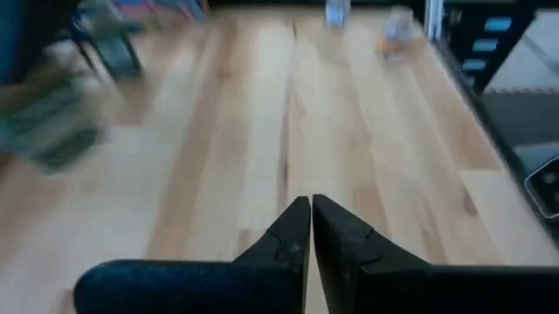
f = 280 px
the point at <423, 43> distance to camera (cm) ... 46.1
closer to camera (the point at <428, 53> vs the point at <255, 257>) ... point at <255, 257>
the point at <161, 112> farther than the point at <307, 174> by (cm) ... 5.9
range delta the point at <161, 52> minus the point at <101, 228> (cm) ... 18.7
